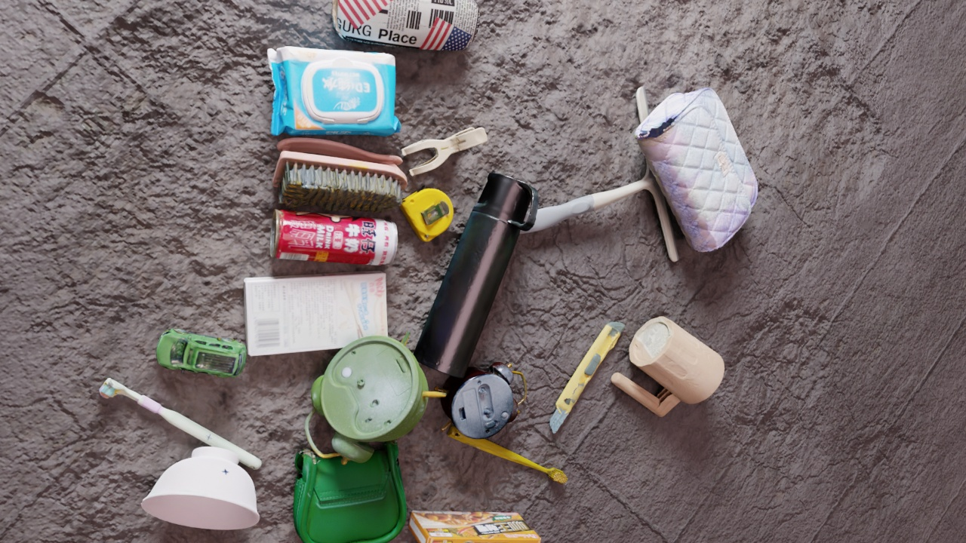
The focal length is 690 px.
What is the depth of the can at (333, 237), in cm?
76.9
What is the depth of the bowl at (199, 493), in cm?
73.9
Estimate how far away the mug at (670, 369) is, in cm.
96.1
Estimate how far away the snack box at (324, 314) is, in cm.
78.6
